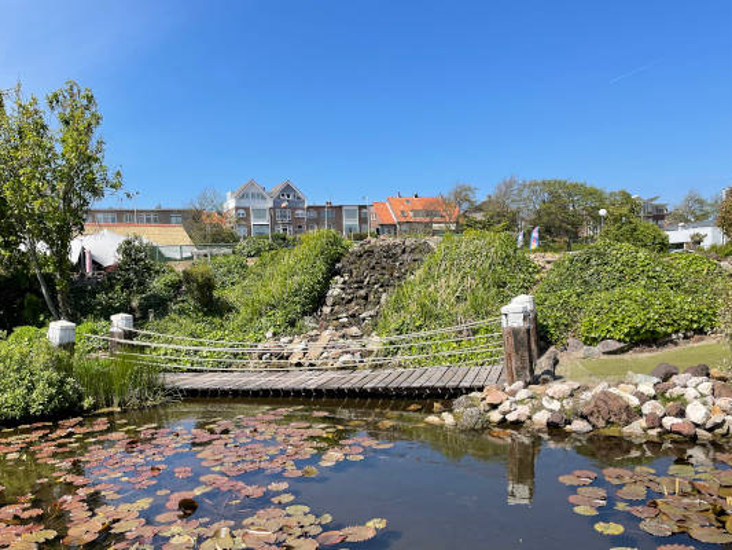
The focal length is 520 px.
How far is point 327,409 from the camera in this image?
8462 mm

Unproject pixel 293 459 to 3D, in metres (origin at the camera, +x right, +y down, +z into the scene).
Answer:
(-0.82, 2.07, 5.77)

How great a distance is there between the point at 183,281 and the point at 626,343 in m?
13.5

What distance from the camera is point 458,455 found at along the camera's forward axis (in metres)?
6.01

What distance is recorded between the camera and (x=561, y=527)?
4.15 m

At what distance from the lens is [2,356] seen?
774 centimetres

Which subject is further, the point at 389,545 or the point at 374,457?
the point at 374,457

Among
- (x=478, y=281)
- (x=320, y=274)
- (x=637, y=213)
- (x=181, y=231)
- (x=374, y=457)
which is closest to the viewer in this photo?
(x=374, y=457)

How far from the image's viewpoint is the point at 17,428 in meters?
7.52

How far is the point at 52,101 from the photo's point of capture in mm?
14895

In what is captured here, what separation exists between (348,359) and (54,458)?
5.76 meters

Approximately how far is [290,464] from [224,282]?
46.7 feet

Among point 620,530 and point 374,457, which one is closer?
point 620,530

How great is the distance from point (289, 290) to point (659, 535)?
472 inches

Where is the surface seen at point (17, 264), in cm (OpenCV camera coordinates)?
(-1100, -32, 1599)

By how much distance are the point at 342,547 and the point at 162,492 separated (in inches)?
79.9

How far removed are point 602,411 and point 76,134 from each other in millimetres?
14750

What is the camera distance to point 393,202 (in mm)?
66376

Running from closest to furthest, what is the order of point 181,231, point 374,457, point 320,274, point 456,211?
point 374,457 → point 320,274 → point 181,231 → point 456,211

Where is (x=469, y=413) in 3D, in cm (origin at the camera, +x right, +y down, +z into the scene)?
(140, 188, 707)

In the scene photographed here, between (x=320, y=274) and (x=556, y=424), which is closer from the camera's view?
(x=556, y=424)

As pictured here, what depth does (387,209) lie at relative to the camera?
66.3 metres

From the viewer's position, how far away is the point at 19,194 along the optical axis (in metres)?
13.6
